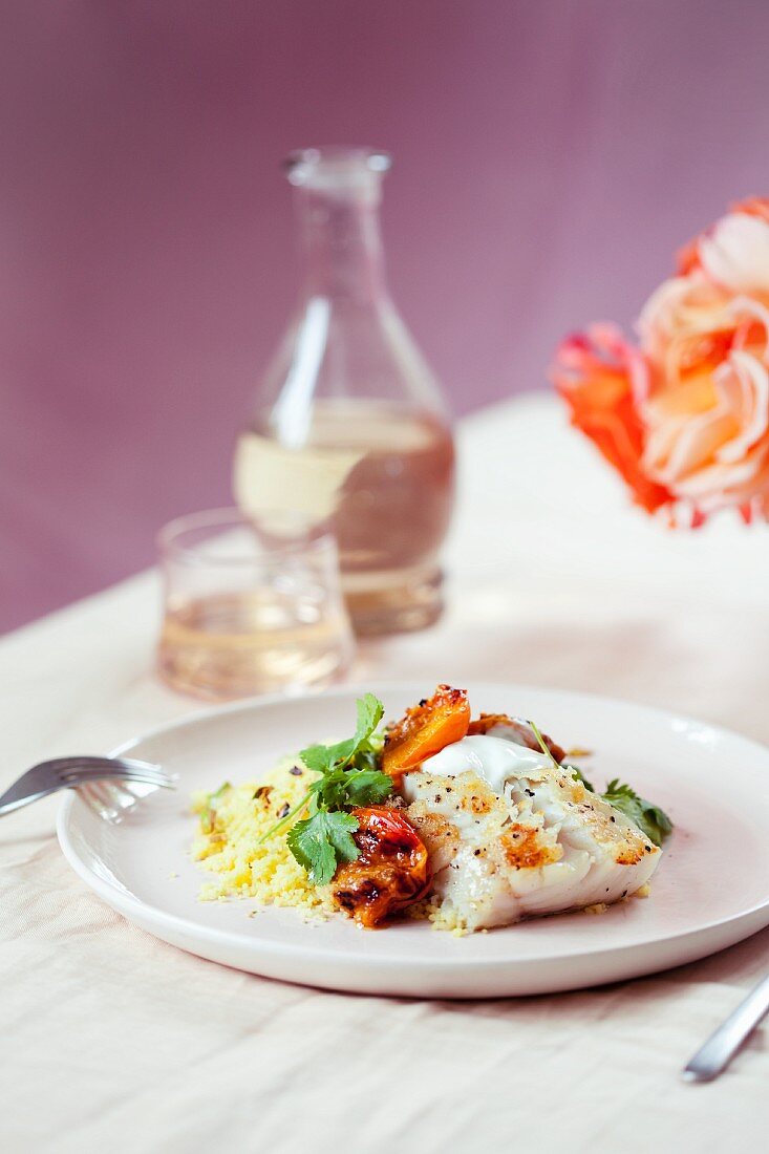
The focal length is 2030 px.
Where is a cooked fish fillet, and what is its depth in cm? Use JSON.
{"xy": [522, 843], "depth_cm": 70.1}
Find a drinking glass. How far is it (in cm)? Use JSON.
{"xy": [251, 606], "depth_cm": 99.7}
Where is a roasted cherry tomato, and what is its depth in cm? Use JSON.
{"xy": [382, 867], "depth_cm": 70.7}
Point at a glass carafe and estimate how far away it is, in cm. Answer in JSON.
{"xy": [353, 408], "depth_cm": 103.8}
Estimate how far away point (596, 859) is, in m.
0.70
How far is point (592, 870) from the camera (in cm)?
70.1
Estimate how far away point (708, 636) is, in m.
1.07
